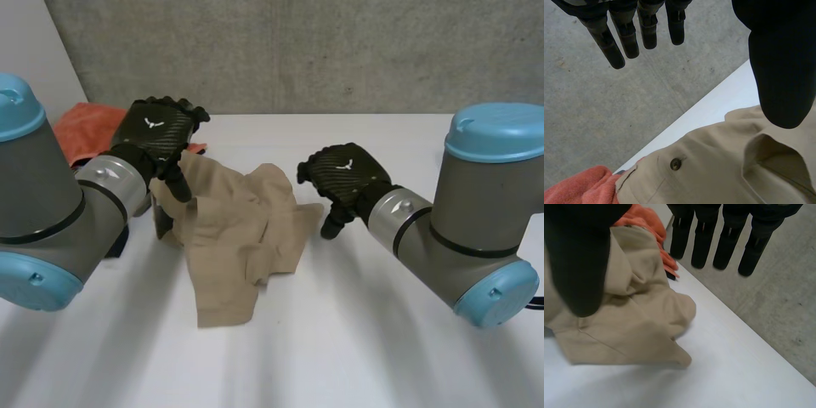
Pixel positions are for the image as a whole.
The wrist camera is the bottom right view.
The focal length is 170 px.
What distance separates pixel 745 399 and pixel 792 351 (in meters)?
0.35

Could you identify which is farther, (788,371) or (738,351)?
(788,371)

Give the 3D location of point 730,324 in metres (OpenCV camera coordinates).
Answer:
(0.171, 0.065, 0.549)

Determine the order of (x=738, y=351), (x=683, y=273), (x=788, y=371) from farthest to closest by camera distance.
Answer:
(x=683, y=273) > (x=788, y=371) > (x=738, y=351)

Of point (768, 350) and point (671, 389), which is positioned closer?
point (671, 389)

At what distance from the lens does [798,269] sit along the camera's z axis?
0.53 m

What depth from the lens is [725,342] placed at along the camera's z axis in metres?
0.43

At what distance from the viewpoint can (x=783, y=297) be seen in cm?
55.9

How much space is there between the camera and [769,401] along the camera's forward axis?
0.33 metres

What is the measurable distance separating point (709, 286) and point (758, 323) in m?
0.25

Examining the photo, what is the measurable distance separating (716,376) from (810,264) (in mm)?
464

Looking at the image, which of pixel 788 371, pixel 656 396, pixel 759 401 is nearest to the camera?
pixel 656 396

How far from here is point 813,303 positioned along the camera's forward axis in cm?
50.8

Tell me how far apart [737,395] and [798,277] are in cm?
43.9

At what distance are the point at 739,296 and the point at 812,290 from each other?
0.747ft

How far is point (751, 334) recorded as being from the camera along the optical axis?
574 millimetres

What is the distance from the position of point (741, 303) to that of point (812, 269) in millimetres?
244

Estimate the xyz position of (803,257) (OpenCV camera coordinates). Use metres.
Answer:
(0.392, -0.147, 0.520)

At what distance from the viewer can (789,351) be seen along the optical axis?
55.2 centimetres

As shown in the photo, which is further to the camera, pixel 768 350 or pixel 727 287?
pixel 727 287

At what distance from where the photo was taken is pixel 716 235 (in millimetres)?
711

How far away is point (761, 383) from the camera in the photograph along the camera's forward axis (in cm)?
36.8

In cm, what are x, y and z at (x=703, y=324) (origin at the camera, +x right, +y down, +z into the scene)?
(6.6, 5.4, 44.9)
